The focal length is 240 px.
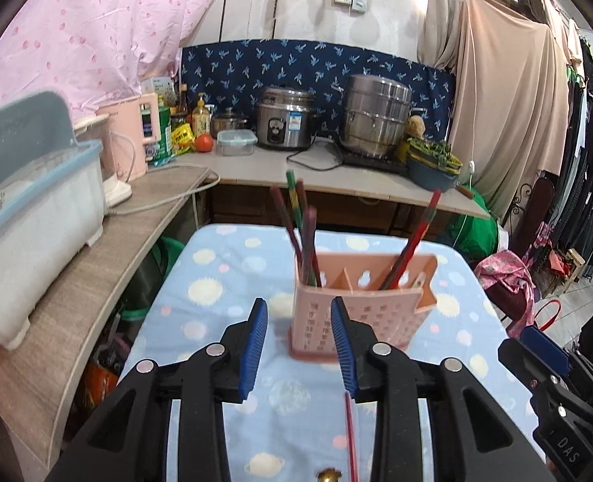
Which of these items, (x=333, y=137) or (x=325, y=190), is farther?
(x=333, y=137)

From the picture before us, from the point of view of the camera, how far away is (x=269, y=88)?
2.706ft

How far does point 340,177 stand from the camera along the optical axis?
0.78 meters

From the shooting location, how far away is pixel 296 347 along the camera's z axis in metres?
0.29

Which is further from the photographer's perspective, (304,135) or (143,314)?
(304,135)

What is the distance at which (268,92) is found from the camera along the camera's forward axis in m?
0.83

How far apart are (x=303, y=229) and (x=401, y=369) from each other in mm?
197

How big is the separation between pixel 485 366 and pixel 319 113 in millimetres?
1226

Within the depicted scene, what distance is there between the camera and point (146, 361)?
0.213ft

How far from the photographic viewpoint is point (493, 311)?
0.38 metres

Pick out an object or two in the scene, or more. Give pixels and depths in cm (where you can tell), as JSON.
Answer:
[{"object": "pink perforated utensil holder", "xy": [357, 304], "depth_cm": 23.5}, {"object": "rice cooker", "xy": [285, 118], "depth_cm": 85.3}, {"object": "gold spoon handle", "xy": [328, 476]}, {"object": "wooden counter", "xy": [100, 269], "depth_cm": 30.5}, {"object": "white dish box", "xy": [34, 229]}, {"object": "cloth-covered table", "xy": [218, 284], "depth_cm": 40.8}]

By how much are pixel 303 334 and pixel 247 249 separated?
261 millimetres

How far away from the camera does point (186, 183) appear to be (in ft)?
1.89

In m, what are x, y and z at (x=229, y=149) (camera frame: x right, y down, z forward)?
(-0.249, -0.341, 0.833)

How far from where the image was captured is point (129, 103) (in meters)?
0.46

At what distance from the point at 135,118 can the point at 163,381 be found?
71.7 centimetres

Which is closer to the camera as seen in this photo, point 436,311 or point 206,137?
point 436,311

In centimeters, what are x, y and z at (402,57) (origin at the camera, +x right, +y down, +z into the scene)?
(58.7, -101.8, 95.8)
